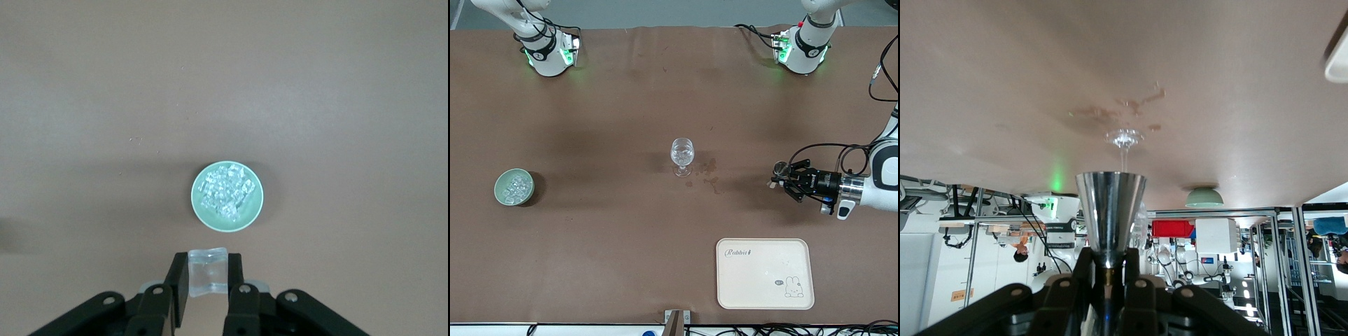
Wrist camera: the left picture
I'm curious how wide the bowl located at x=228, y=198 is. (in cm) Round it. 14cm
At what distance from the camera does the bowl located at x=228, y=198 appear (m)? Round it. 0.53m
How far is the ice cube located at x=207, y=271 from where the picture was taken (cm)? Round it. 15cm
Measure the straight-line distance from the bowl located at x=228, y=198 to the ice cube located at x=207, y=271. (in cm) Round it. 38cm
